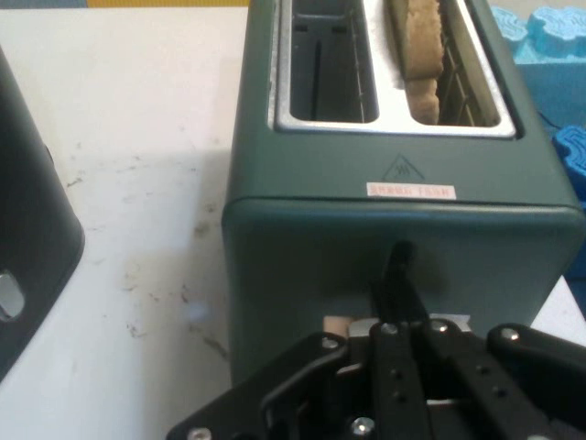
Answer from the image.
point-to-point distance point (555, 31)–the green toaster at (403, 230): 987 mm
which farther the green toaster at (403, 230) or point (472, 88): point (472, 88)
range to point (571, 99): 1057 mm
depth of point (507, 344): 134 mm
point (555, 31) range from camera: 1005 mm
camera range to point (88, 299): 342 mm
more distant: point (326, 409) or point (87, 346): point (87, 346)
line length point (472, 88) to point (571, 99): 943 mm
